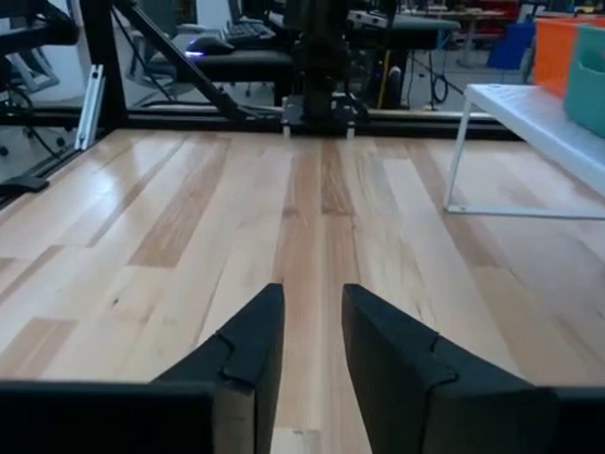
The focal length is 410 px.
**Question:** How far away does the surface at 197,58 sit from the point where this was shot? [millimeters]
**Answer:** 1015 millimeters

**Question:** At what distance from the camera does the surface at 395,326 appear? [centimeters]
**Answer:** 7.9 centimeters

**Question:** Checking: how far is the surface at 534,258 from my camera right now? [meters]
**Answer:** 0.405 meters

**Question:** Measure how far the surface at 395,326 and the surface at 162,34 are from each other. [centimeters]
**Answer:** 69.6 centimeters

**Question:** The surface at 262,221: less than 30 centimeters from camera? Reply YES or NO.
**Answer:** NO

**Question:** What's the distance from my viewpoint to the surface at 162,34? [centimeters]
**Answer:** 64.4 centimeters

